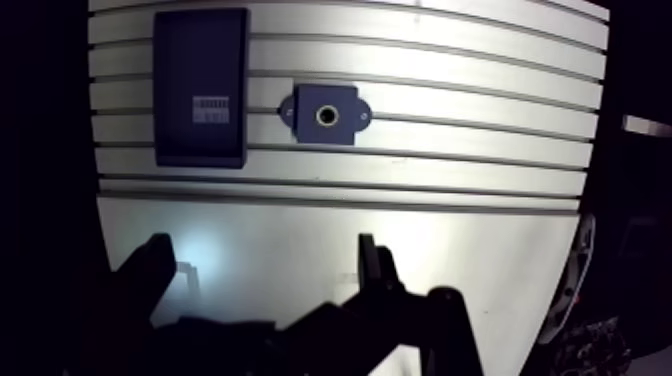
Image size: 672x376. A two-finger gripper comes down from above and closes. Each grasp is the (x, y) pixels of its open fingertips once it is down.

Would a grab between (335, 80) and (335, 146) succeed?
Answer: Yes

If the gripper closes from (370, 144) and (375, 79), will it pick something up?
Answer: No

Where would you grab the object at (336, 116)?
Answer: [[330, 147], [333, 79]]

